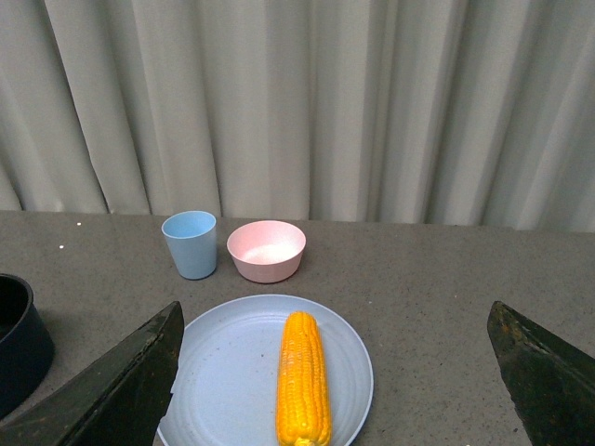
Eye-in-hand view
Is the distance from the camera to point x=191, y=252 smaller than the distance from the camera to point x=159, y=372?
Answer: no
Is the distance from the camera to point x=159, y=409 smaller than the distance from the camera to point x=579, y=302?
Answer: yes
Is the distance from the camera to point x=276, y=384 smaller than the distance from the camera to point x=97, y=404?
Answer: no
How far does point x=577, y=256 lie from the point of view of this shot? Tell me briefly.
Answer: 60.1 cm, roughly.
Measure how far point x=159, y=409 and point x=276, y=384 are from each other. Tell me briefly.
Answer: Roughly 33.4 cm in a straight line.
